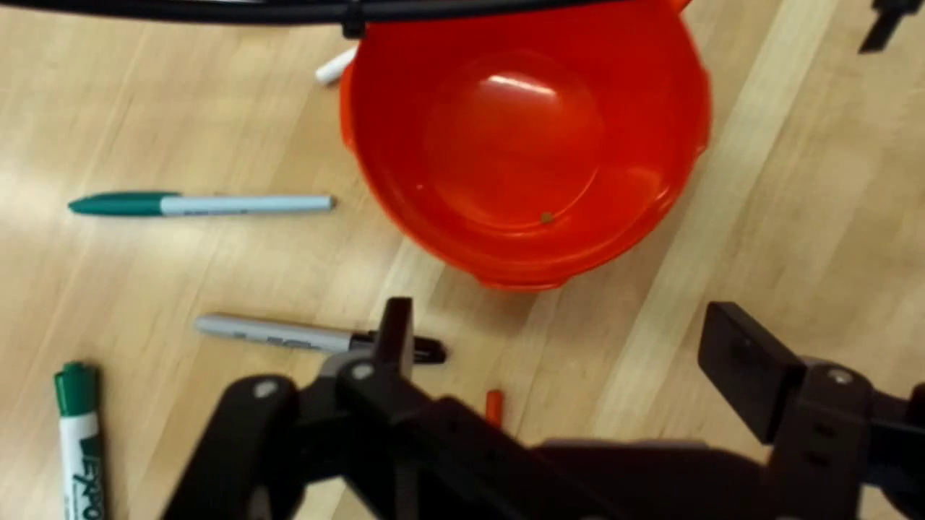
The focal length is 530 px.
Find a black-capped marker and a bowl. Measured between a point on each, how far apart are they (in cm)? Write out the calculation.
Black-capped marker: at (290, 334), depth ≈ 28.5 cm
Bowl: at (513, 144), depth ≈ 27.9 cm
Offset across the image ≈ 15.6 cm
Depth offset = 28.5 − 27.9 = 0.6 cm
Distance = √(offset across the image² + depth offset²) = √(15.6² + 0.6²) = 15.6 cm
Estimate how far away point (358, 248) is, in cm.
29.4
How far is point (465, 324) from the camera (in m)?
0.291
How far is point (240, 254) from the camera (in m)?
0.297
